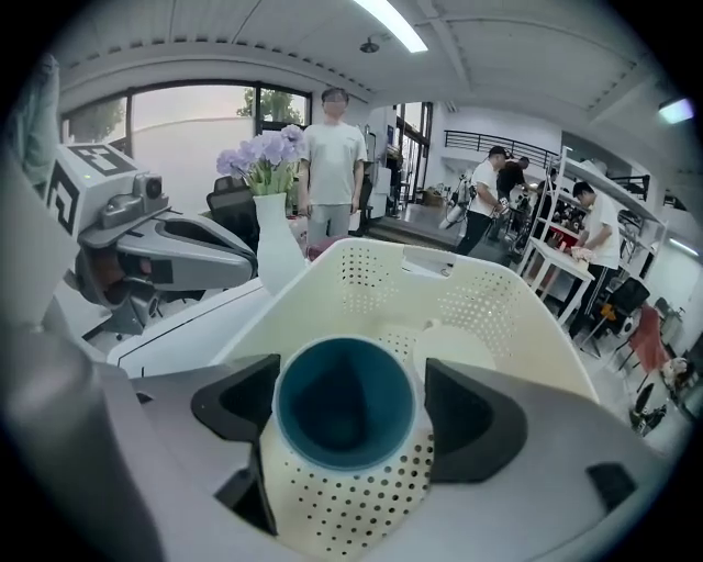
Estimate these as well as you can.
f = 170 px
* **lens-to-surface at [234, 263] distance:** 10.5cm
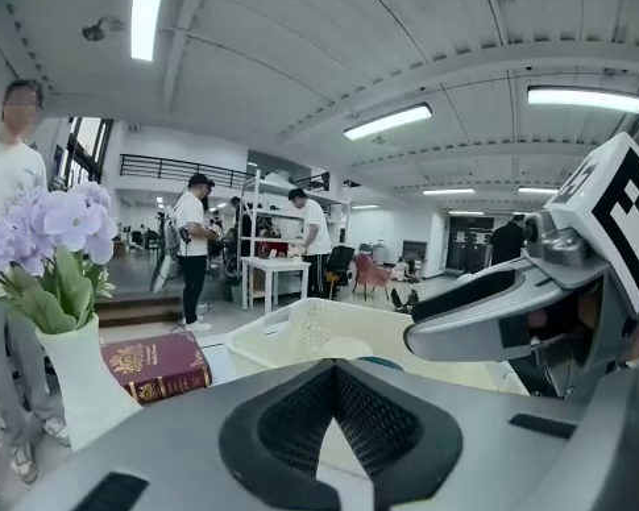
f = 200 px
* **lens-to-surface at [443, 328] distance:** 8.6cm
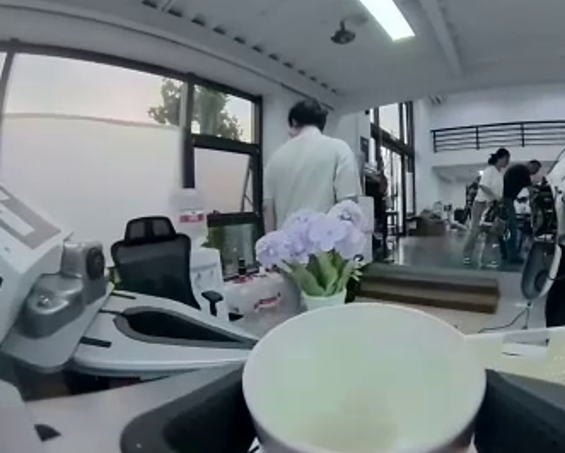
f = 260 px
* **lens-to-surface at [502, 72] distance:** 206.2cm
